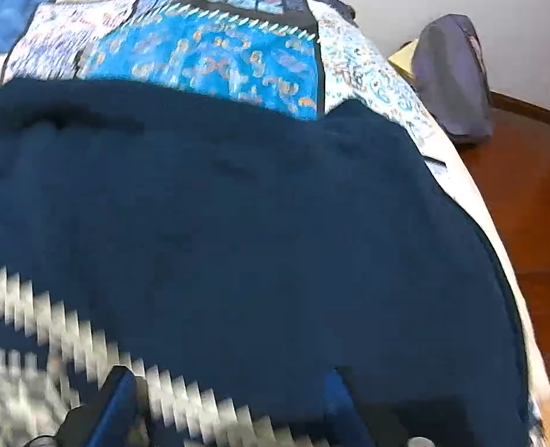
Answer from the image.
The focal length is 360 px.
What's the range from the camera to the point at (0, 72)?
about 13.1 inches

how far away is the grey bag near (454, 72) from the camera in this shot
about 40.4 inches

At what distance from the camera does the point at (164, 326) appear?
about 4.3 inches

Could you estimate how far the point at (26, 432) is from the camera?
about 2.9 inches

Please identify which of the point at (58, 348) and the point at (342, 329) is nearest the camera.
the point at (58, 348)

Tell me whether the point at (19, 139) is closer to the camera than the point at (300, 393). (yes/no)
no

